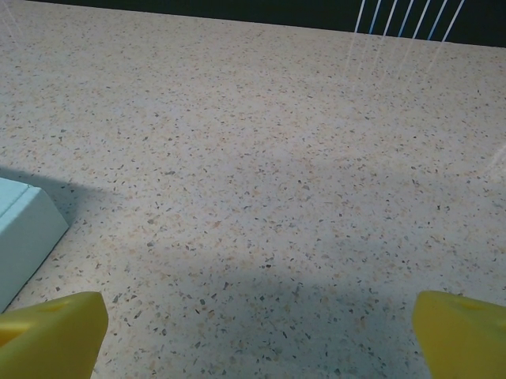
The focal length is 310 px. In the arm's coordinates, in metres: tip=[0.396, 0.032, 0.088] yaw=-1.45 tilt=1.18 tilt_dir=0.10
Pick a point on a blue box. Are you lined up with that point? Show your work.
Blue box: at (22, 229)
Going straight down, the gripper lands at: (251, 367)
Gap right in the image ≈ -0.121 m
Gap up in the image ≈ 0.057 m
Image right, in the arm's axes = (cos(yaw), sin(yaw)) = (cos(-1.45), sin(-1.45)) = (0.121, -0.993)
Image up, in the arm's axes = (-sin(yaw), cos(yaw)) = (0.993, 0.121)
Move = gap right × image right + gap up × image up = -0.121 × (0.121, -0.993) + 0.057 × (0.993, 0.121) = (0.042, 0.127) m
Target = tip + move = (0.396, 0.032) + (0.042, 0.127) = (0.438, 0.159) m
Distance to move = √(0.042² + 0.127²) = 0.134 m
Lined up (within 0.02 m)? 0.134 ≥ 0.02, so no
